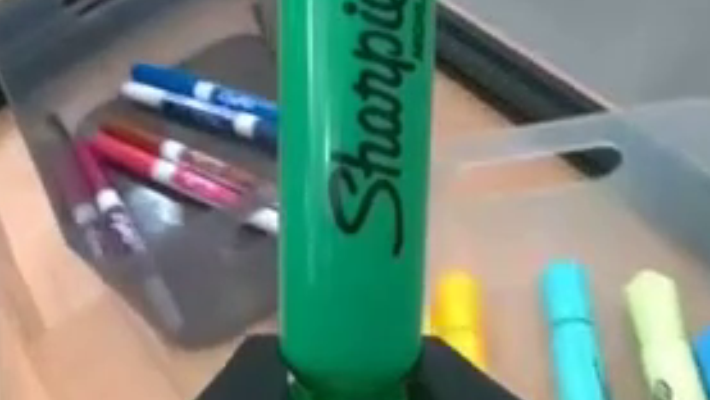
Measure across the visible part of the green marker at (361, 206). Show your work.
Physical size ≈ 1.6 cm
Edges: (283, 206), (424, 206)
Size in pixels = 424 - 283 = 141 px
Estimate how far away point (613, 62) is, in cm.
147.7
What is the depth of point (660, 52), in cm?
146.7
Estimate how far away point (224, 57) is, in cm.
46.1
